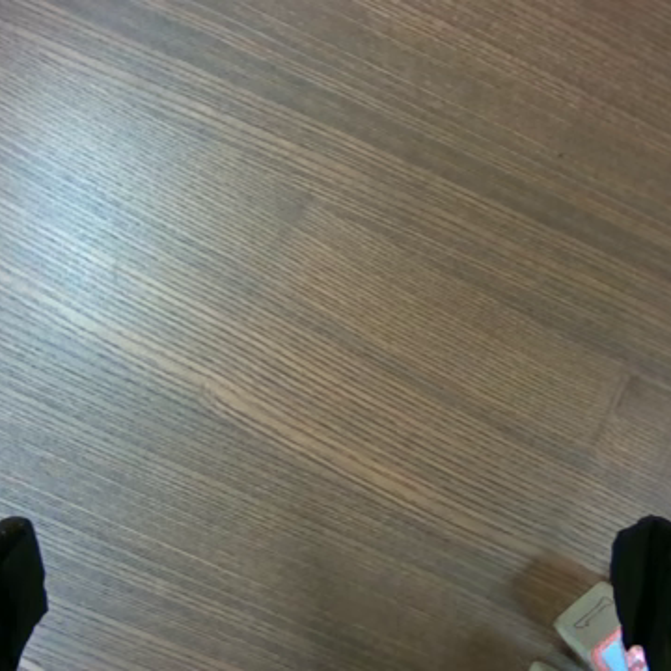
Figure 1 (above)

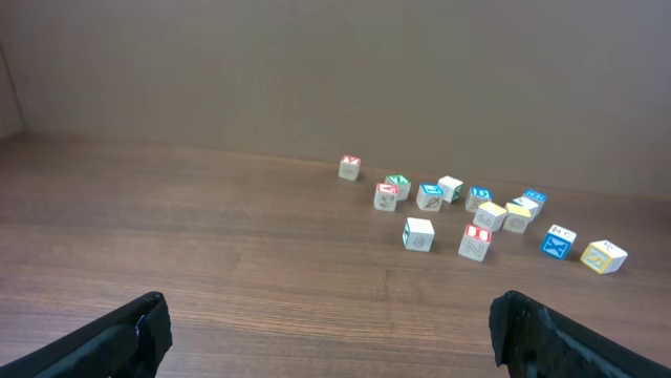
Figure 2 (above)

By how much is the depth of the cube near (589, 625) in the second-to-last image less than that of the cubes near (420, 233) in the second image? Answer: 6.7 inches
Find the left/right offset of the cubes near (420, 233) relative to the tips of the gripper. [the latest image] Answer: right: 4.0 inches
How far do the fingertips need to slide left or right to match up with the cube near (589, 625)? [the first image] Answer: right: 4.0 inches
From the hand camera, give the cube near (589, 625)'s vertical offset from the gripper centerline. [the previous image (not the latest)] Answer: down: 5.5 inches
